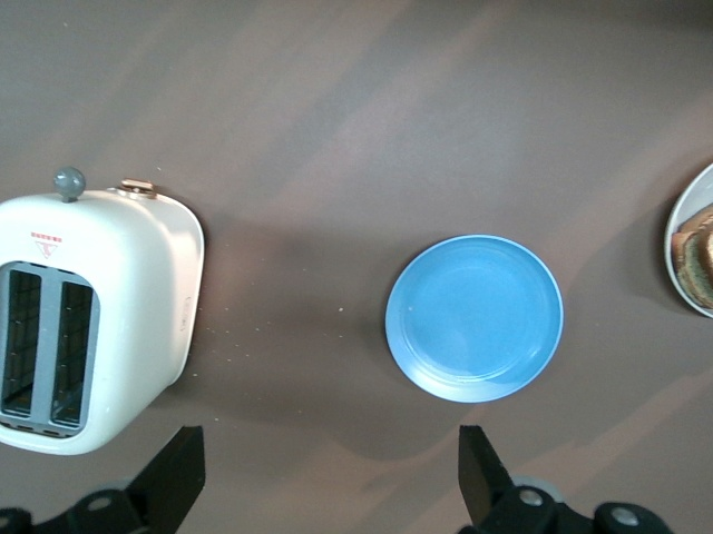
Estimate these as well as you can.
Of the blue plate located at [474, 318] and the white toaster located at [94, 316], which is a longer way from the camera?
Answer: the blue plate
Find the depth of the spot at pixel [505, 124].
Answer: 468 millimeters
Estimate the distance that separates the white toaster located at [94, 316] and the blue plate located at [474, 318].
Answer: 386 millimeters
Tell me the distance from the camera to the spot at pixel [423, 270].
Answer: 493 millimeters
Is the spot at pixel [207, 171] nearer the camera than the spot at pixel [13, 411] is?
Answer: no
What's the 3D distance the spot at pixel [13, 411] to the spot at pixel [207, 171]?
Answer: 288 millimeters
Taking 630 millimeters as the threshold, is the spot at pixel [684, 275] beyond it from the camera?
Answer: no
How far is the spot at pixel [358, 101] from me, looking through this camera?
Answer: 465 millimeters
